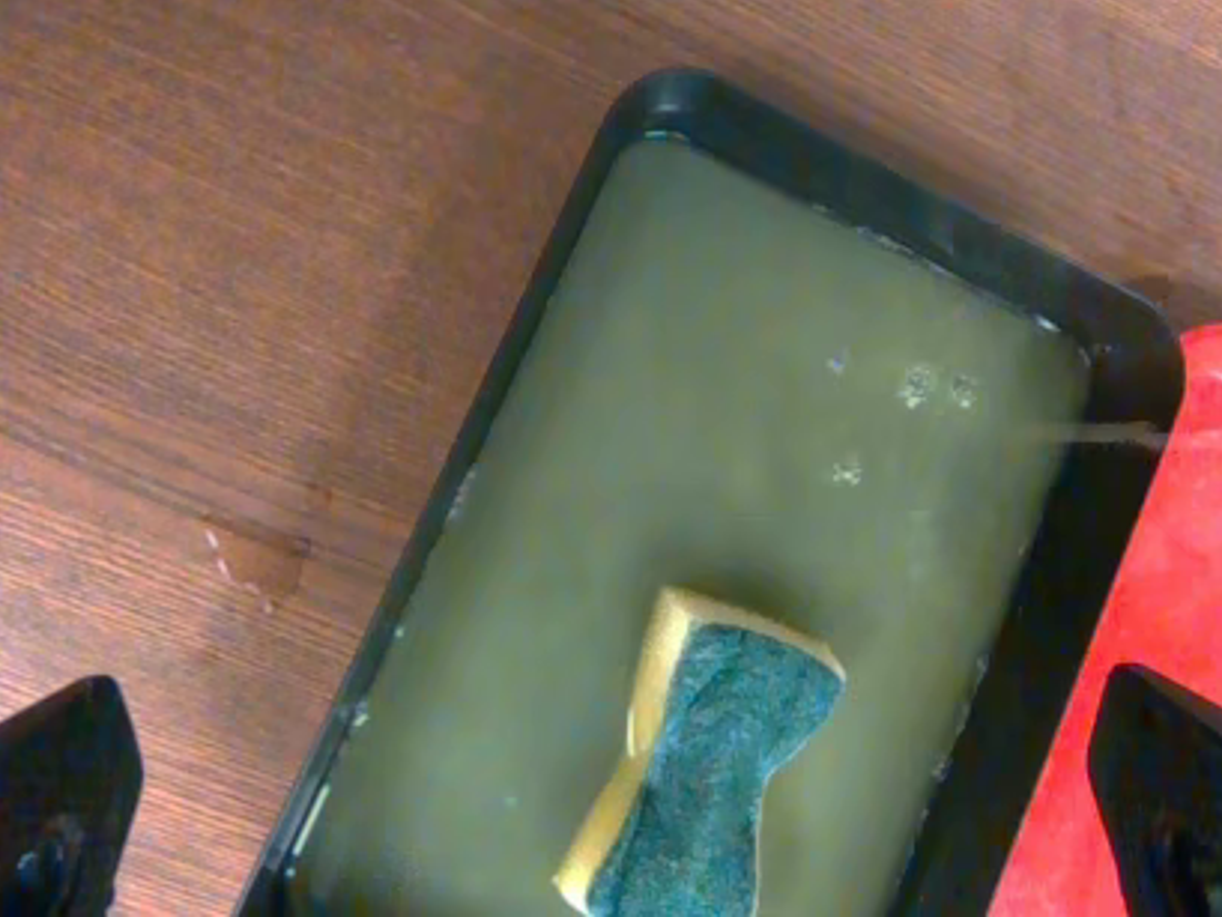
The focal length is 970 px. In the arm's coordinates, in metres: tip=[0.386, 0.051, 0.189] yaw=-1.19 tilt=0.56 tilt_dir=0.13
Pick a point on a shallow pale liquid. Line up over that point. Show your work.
Shallow pale liquid: pixel (769, 443)
Spot straight below the gripper: (516, 547)
Offset right in the image ≈ 0.078 m
Offset up in the image ≈ 0.032 m
Image right, in the arm's axes = (cos(yaw), sin(yaw)) = (cos(-1.19), sin(-1.19)) = (0.372, -0.928)
Image up, in the arm's axes = (-sin(yaw), cos(yaw)) = (0.928, 0.372)
Move = offset right * image right + offset up * image up = 0.078 * (0.372, -0.928) + 0.032 * (0.928, 0.372) = (0.059, -0.060) m
Goal = tip + move = (0.386, 0.051) + (0.059, -0.060) = (0.445, -0.009) m
Length of the move = sqrt(0.059^2 + (-0.060)^2) = 0.084 m
Lined up before the move (within 0.02 m)? 0.084 >= 0.02, so no
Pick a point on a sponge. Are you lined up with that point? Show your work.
Sponge: pixel (742, 682)
Spot straight below the gripper: (516, 547)
Offset right in the image ≈ 0.061 m
Offset up in the image ≈ -0.035 m
Image right, in the arm's axes = (cos(yaw), sin(yaw)) = (cos(-1.19), sin(-1.19)) = (0.372, -0.928)
Image up, in the arm's axes = (-sin(yaw), cos(yaw)) = (0.928, 0.372)
Move = offset right * image right + offset up * image up = 0.061 * (0.372, -0.928) + (-0.035) * (0.928, 0.372) = (-0.010, -0.070) m
Goal = tip + move = (0.386, 0.051) + (-0.010, -0.070) = (0.376, -0.019) m
Length of the move = sqrt((-0.010)^2 + (-0.070)^2) = 0.071 m
Lined up (within 0.02 m)? 0.071 >= 0.02, so no
